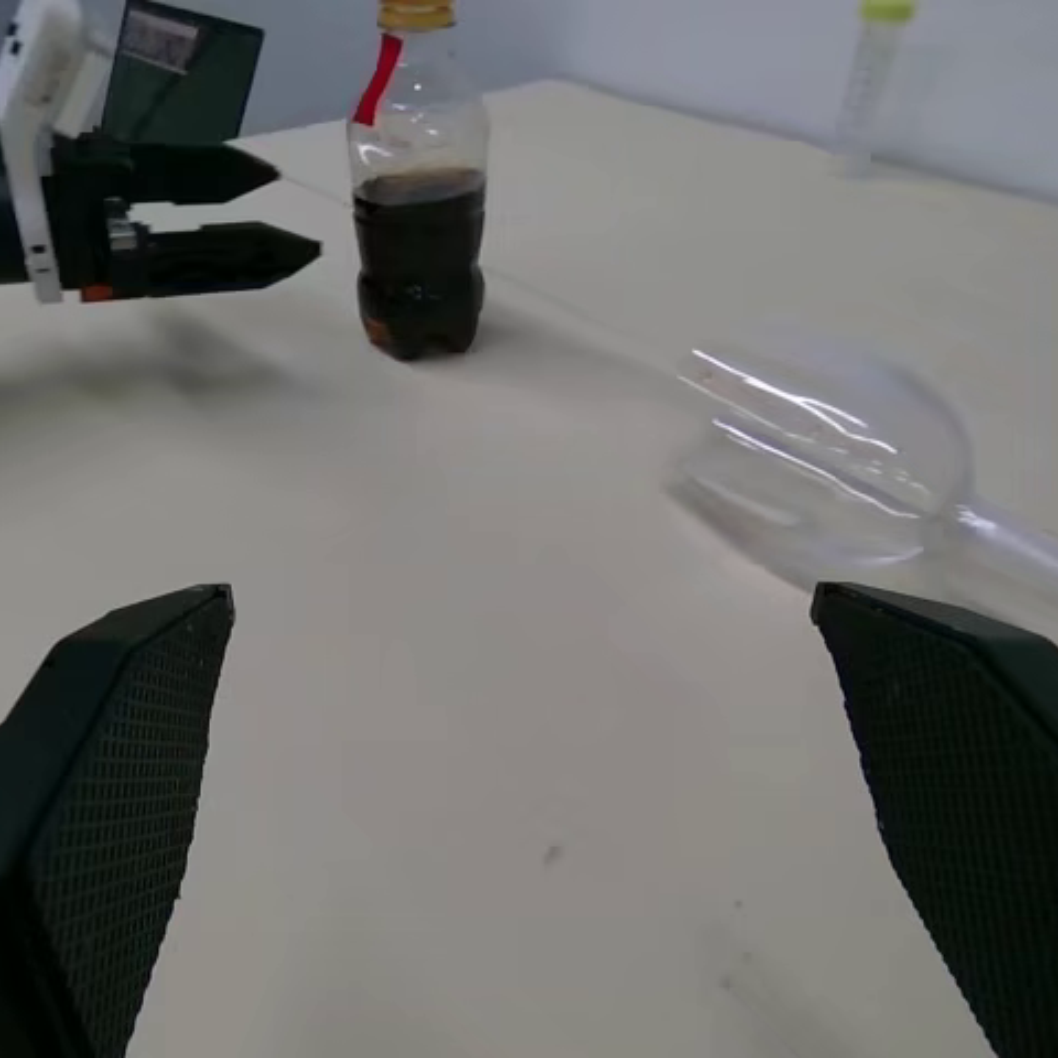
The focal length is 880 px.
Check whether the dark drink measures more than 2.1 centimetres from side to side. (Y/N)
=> Y
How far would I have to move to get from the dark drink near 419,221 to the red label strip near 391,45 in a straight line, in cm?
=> 7.0 centimetres
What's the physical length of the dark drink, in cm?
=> 8.8 centimetres
